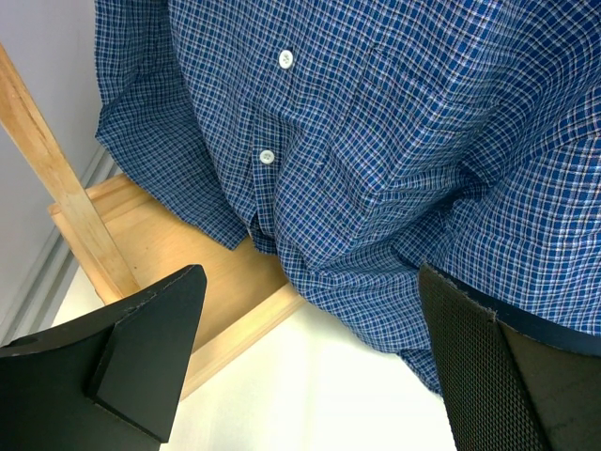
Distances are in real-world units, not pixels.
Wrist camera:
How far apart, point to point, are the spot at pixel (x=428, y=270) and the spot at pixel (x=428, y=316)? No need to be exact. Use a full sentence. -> distance from the spot at pixel (x=428, y=270) to the spot at pixel (x=428, y=316) is roughly 17 mm
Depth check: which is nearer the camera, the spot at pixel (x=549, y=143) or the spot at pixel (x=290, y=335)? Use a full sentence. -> When the spot at pixel (x=549, y=143) and the spot at pixel (x=290, y=335) are compared by distance to the camera, the closer is the spot at pixel (x=549, y=143).
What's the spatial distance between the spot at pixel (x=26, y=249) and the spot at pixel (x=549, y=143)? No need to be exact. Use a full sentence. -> The spot at pixel (x=26, y=249) and the spot at pixel (x=549, y=143) are 502 mm apart.
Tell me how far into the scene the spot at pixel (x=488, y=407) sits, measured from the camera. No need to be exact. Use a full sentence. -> Along the camera's viewing axis, the spot at pixel (x=488, y=407) is 89 mm out.
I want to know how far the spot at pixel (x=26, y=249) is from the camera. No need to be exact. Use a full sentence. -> The spot at pixel (x=26, y=249) lies at roughly 407 mm from the camera.
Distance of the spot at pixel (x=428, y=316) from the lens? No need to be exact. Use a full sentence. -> In camera coordinates, the spot at pixel (x=428, y=316) has a depth of 136 mm.
